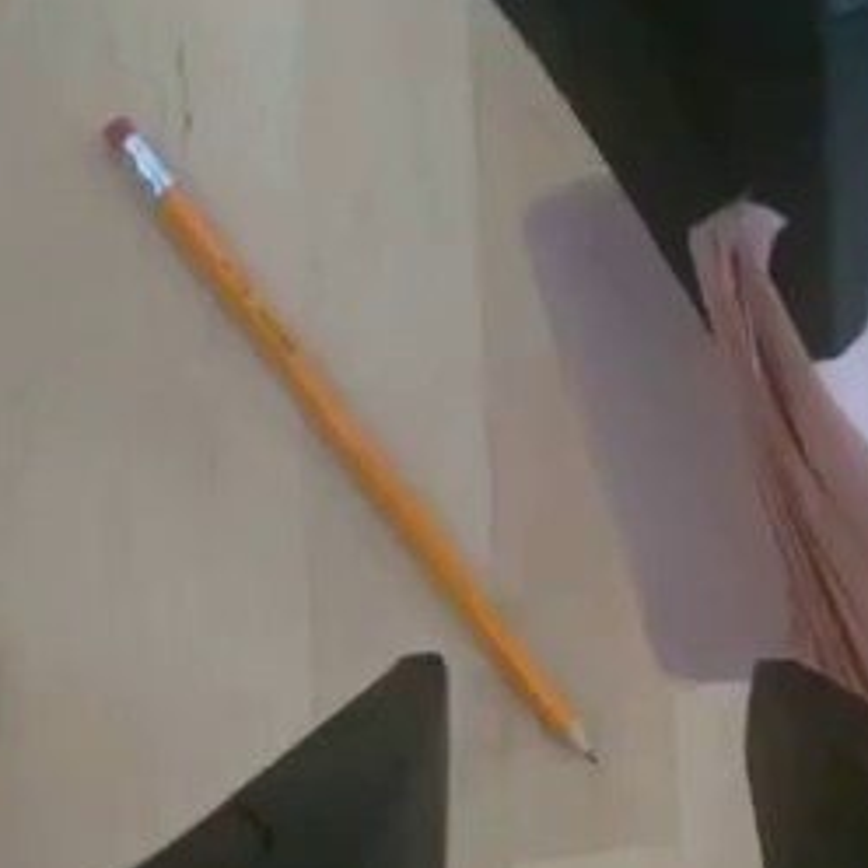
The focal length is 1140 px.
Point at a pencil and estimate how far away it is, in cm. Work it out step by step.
Position in the image: (187, 225)
Edge pixels: (108, 124), (593, 758)
Apparent size = √((593 − 108)² + (758 − 124)²) = 798 px
True size ≈ 19.1 cm
Depth = focal length × true size ÷ apparent size = 1140 × 19.1 ÷ 798 = 27.3 cm
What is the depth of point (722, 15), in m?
0.110
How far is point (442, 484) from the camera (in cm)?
28.3
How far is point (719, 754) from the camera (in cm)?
30.4
